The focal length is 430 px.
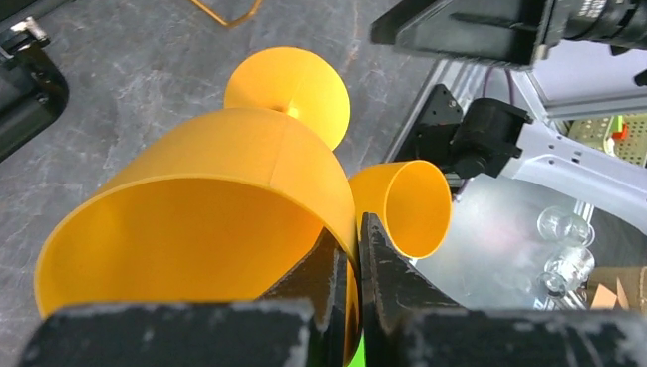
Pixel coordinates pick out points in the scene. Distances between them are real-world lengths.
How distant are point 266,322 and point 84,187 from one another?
0.384 metres

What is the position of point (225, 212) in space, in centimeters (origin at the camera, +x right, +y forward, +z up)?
(-3.8, 17.3, -1.1)

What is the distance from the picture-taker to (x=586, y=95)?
0.744 meters

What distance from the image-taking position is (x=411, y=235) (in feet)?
1.277

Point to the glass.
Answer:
[235, 184]

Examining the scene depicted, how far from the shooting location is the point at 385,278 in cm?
8.8

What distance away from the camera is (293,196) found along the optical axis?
103mm

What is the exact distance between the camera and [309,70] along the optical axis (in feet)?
0.825

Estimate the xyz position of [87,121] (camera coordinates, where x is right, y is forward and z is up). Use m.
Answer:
(-0.192, 0.368, 0.051)

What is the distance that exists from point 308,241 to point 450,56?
142 millimetres

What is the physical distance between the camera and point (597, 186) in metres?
0.447

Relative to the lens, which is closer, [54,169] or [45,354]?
[45,354]

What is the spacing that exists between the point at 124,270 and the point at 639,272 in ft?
10.360

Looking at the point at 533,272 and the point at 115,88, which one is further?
the point at 533,272

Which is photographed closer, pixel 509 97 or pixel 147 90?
pixel 147 90

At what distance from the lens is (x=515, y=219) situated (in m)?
0.747

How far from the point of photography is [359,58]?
0.535 m

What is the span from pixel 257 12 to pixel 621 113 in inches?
25.23
